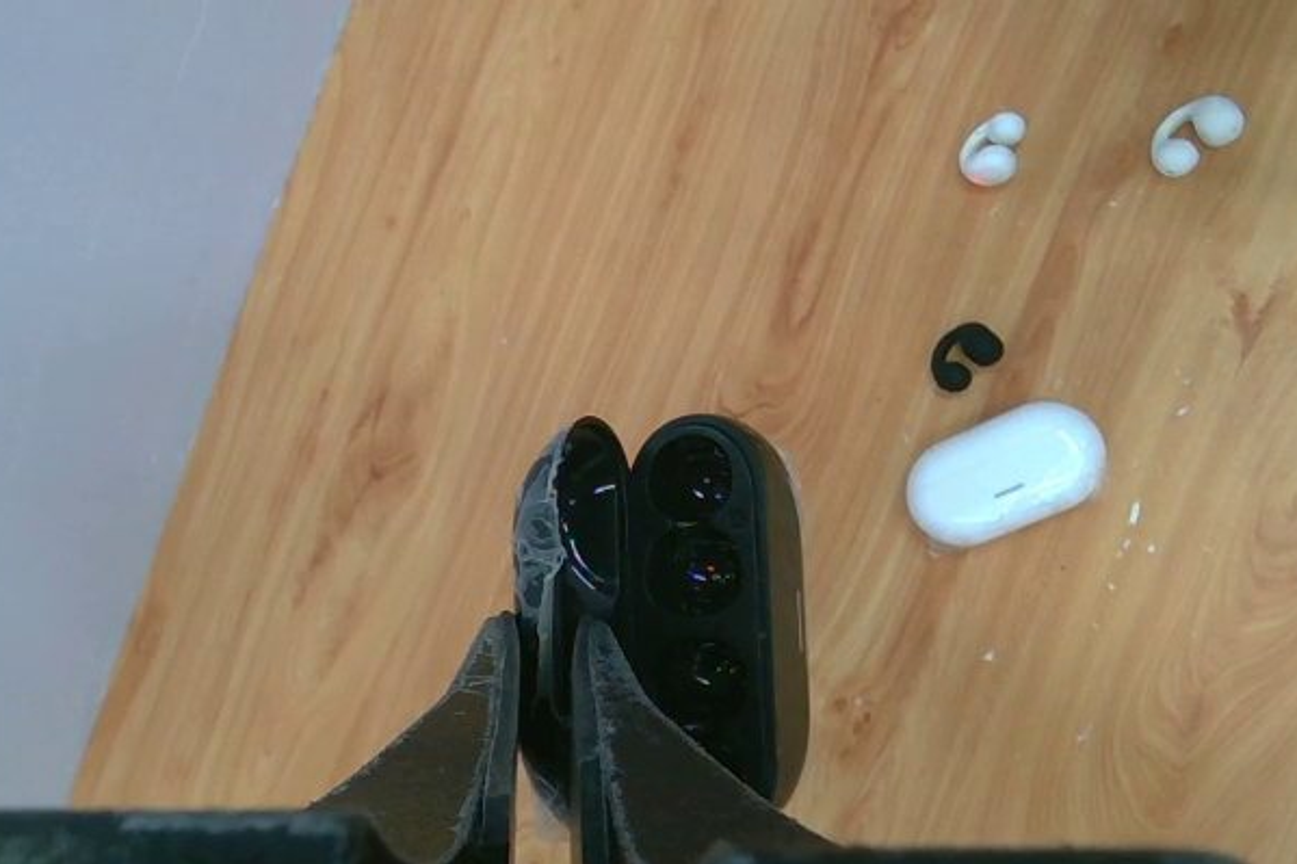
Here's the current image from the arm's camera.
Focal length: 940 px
The closed white charging case at (1005, 470) is at a depth of 32.8 centimeters.
The width of the closed white charging case at (1005, 470) is 4.0 centimeters.
A straight line from the closed white charging case at (1005, 470) to the open black charging case at (700, 590) would be 22.7 centimeters long.
From the viewpoint of this photo, the open black charging case at (700, 590) is 14.8 centimeters away.
